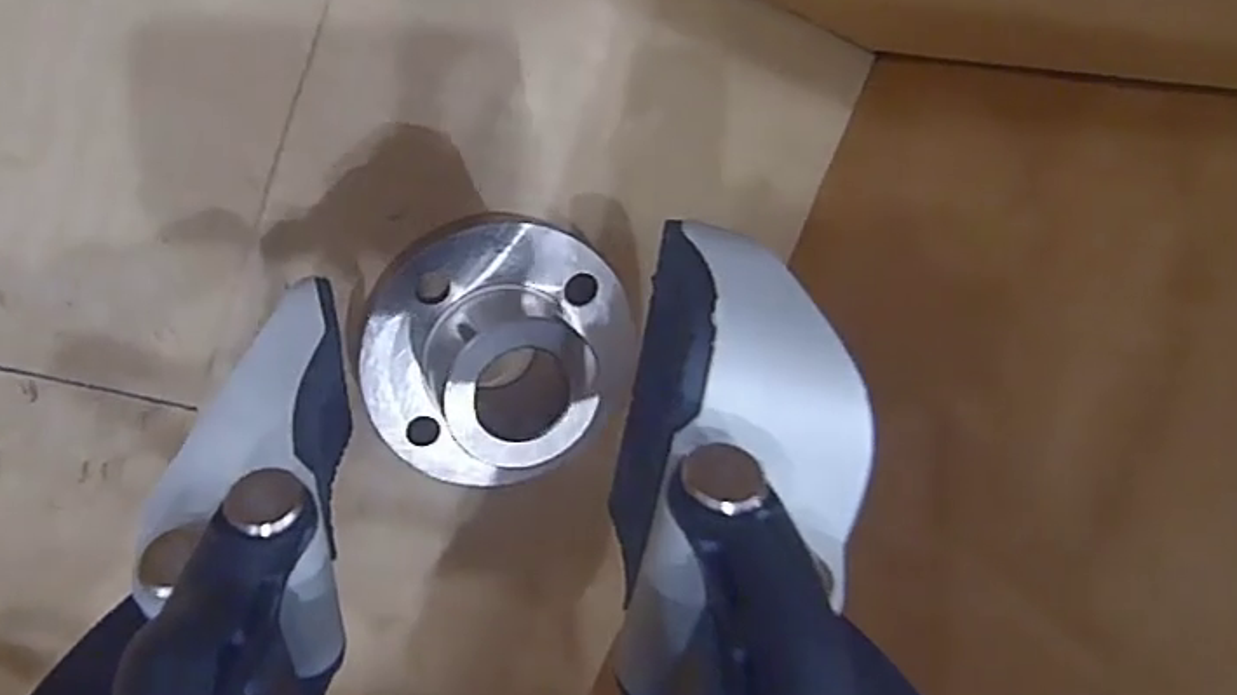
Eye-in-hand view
Measured across, the round metal flange comes to 5.5 cm.
